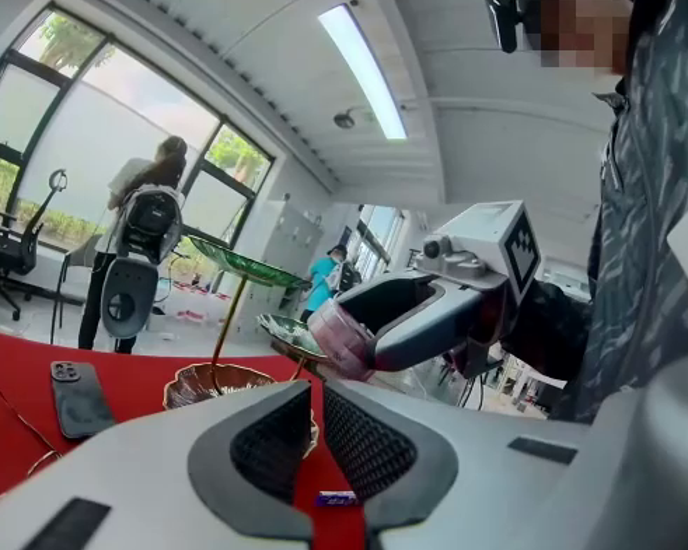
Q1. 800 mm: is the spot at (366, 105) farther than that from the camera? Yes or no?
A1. Yes.

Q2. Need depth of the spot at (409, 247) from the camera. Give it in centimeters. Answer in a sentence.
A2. The z-distance from the camera to the spot at (409, 247) is 505.2 cm.

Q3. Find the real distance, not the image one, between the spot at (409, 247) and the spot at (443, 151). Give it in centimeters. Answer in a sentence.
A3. The spot at (409, 247) and the spot at (443, 151) are 302.7 cm apart.

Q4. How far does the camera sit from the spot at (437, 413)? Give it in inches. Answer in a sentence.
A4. Along the camera's viewing axis, the spot at (437, 413) is 3.2 in out.

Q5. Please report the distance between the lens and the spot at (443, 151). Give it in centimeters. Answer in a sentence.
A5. The distance between the lens and the spot at (443, 151) is 214.4 cm.

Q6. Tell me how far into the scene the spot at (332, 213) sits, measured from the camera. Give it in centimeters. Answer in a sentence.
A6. Measured from the camera, the spot at (332, 213) is 388.7 cm away.

